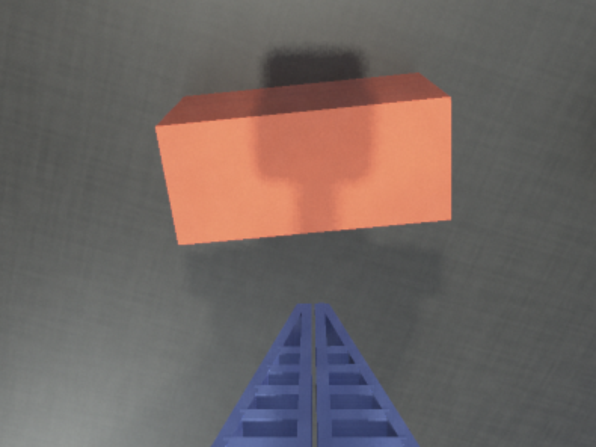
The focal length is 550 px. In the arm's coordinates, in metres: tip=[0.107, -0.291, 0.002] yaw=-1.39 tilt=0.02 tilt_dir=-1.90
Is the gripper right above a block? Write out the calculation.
Block: at (308, 157)
Spot straight below the gripper: (307, 193)
Offset right in the image ≈ 0.000 m
Offset up in the image ≈ 0.013 m
Image right, in the arm's axes = (cos(yaw), sin(yaw)) = (cos(-1.39), sin(-1.39)) = (0.180, -0.984)
Image up, in the arm's axes = (-sin(yaw), cos(yaw)) = (0.984, 0.180)
Move = offset right × image right + offset up × image up = 0.000 × (0.180, -0.984) + 0.013 × (0.984, 0.180) = (0.013, 0.002) m
Target = tip + move = (0.107, -0.291) + (0.013, 0.002) = (0.120, -0.289) m
Distance to move = √(0.013² + 0.002²) = 0.013 m
Lined up (within 0.02 m)? 0.013 < 0.02, so yes
